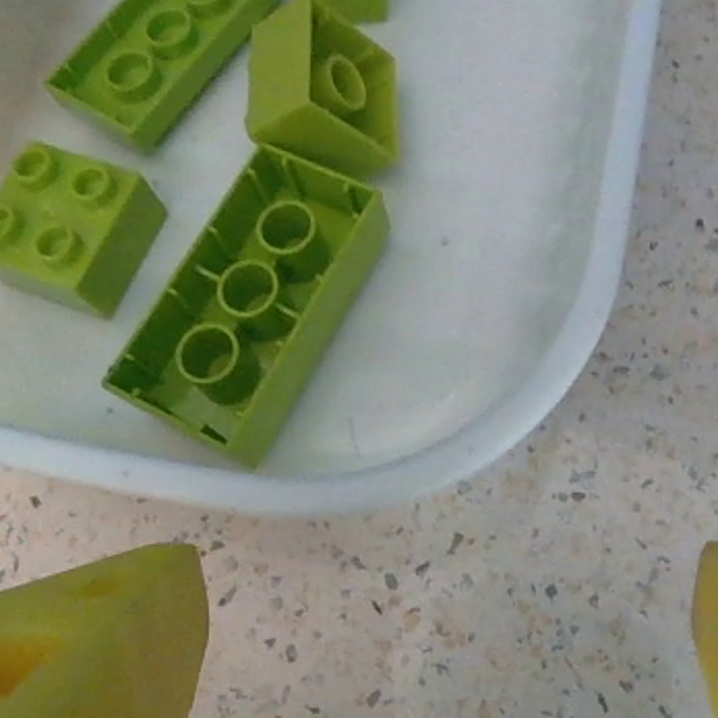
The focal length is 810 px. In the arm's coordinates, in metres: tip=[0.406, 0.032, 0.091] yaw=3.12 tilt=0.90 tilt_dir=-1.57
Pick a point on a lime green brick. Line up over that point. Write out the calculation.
Lime green brick: pixel (222, 356)
Spot straight below the gripper: (462, 620)
Gap right in the picture ≈ -0.050 m
Gap up in the picture ≈ 0.053 m
Picture right, in the arm's axes = (cos(yaw), sin(yaw)) = (cos(3.12), sin(3.12)) = (-1.000, 0.022)
Picture up, in the arm's axes = (-sin(yaw), cos(yaw)) = (-0.022, -1.000)
Move = gap right × picture right + gap up × picture up = -0.050 × (-1.000, 0.022) + 0.053 × (-0.022, -1.000) = (0.049, -0.054) m
New position = tip + move = (0.406, 0.032) + (0.049, -0.054) = (0.455, -0.022) m
Length of the move = √(0.049² + (-0.054)²) = 0.073 m
Lined up already (within 0.02 m)? 0.073 ≥ 0.02, so no
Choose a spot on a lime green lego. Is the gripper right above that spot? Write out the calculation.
Lime green lego: pixel (139, 69)
Spot straight below the gripper: (462, 620)
Gap right in the picture ≈ -0.082 m
Gap up in the picture ≈ 0.135 m
Picture right, in the arm's axes = (cos(yaw), sin(yaw)) = (cos(3.12), sin(3.12)) = (-1.000, 0.022)
Picture up, in the arm's axes = (-sin(yaw), cos(yaw)) = (-0.022, -1.000)
Move = gap right × picture right + gap up × picture up = -0.082 × (-1.000, 0.022) + 0.135 × (-0.022, -1.000) = (0.079, -0.137) m
New position = tip + move = (0.406, 0.032) + (0.079, -0.137) = (0.485, -0.105) m
Length of the move = √(0.079² + (-0.137)²) = 0.158 m
Lined up (within 0.02 m)? 0.158 ≥ 0.02, so no
